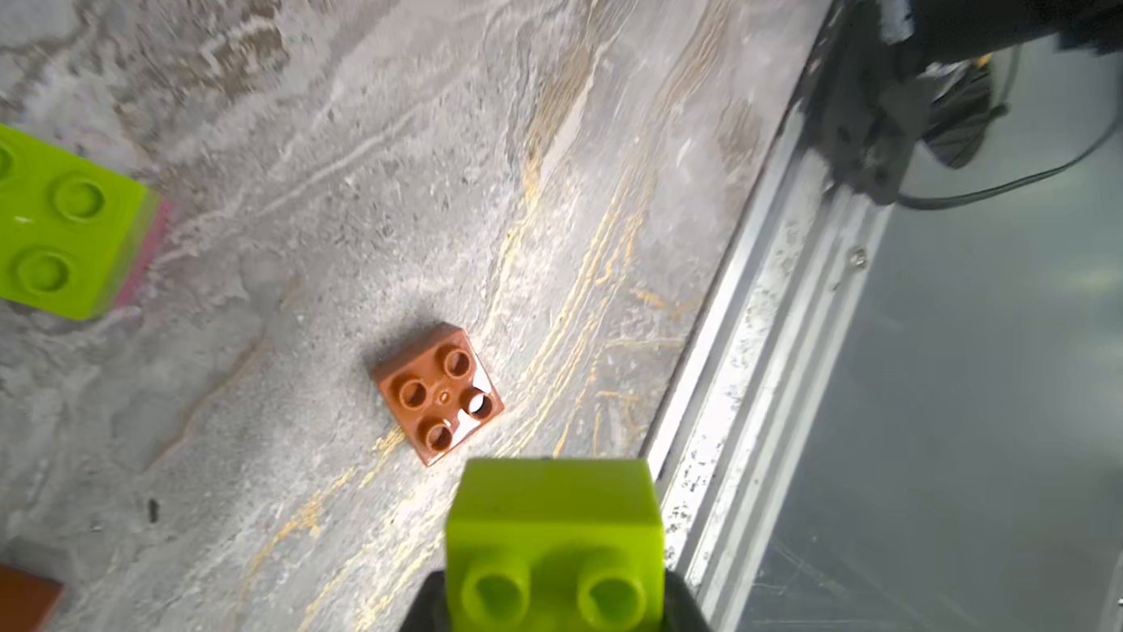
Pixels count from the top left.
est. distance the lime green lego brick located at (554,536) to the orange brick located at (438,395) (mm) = 114
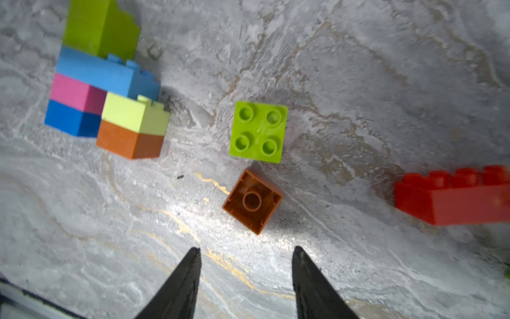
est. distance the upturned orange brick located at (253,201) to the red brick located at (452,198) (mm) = 116
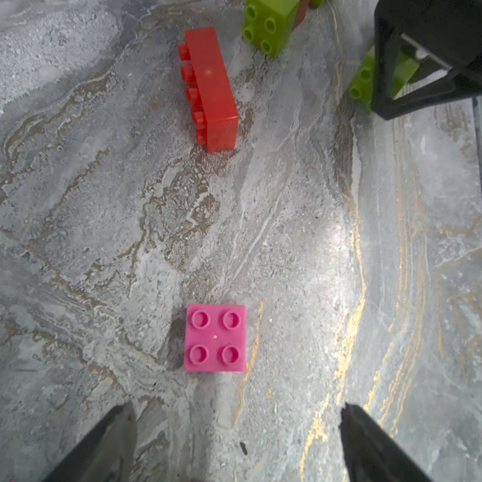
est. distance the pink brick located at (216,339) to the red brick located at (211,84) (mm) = 133
